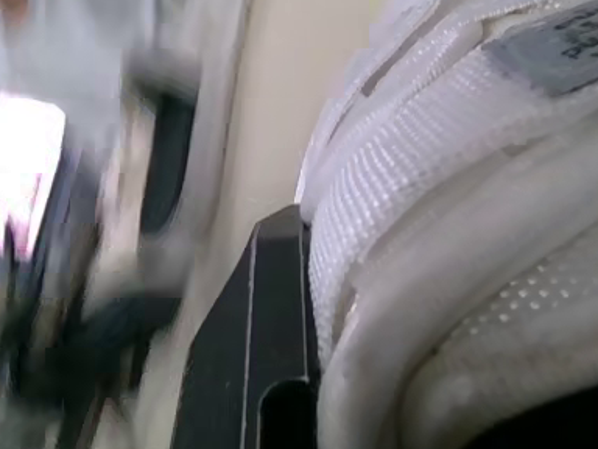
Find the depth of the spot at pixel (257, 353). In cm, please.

6.2

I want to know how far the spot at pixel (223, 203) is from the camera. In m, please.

0.373

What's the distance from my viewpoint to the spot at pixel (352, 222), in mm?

62

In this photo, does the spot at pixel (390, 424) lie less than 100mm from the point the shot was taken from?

yes

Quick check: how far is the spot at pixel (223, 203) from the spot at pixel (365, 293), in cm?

31.9

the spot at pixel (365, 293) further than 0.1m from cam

no

